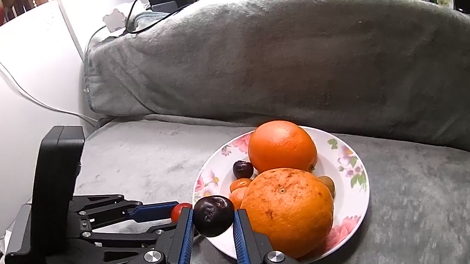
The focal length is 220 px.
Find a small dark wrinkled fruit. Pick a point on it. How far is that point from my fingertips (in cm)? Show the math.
Where the fingertips would meet: at (212, 219), depth ≈ 12.9 cm
Small dark wrinkled fruit: at (214, 211), depth ≈ 11.8 cm
Forward = object depth − fingertip depth = 11.8 − 12.9 = -1.1 cm
Right of the fingertips ≈ 0.1 cm
Down from the fingertips ≈ -0.8 cm
Distance = √(forward² + right² + down²) = √((-1.1)² + 0.1² + (-0.8)²) = 1.4 cm
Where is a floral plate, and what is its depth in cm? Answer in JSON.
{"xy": [339, 161], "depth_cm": 21.0}
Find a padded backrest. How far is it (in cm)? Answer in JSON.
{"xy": [374, 63], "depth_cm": 19.0}
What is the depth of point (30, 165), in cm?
38.9
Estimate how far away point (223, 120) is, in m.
0.381
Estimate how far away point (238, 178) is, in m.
0.248
